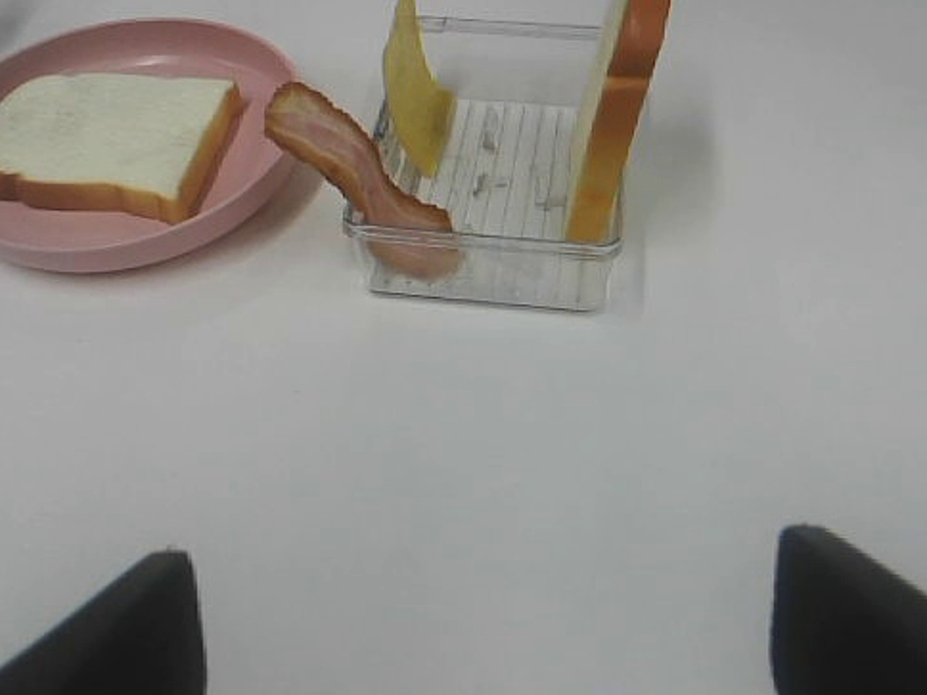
The horizontal offset in the image from the tool tip to the bacon located at (x=305, y=123) is 70mm to the left.
The forward offset of the bacon located at (x=305, y=123) from the gripper's fingertips along the gripper's pointing direction is 356mm.
